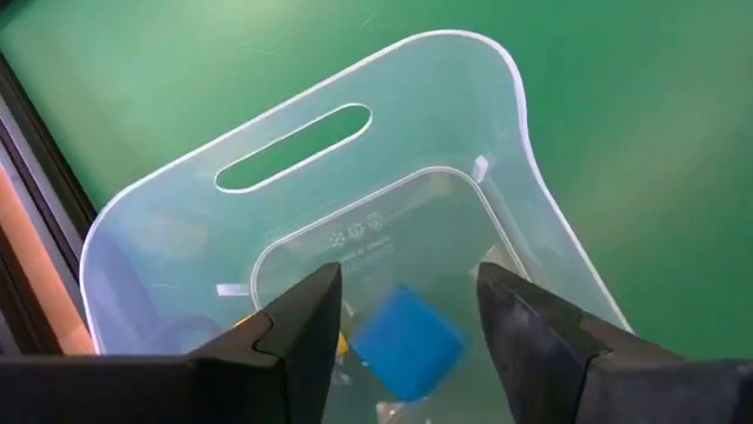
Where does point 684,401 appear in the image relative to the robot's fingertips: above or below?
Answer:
Below.
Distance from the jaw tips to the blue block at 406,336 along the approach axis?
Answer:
About 25 mm.
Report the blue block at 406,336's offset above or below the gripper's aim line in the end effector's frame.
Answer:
Down: 38 mm.
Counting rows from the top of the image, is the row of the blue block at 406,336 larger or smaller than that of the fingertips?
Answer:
Larger.
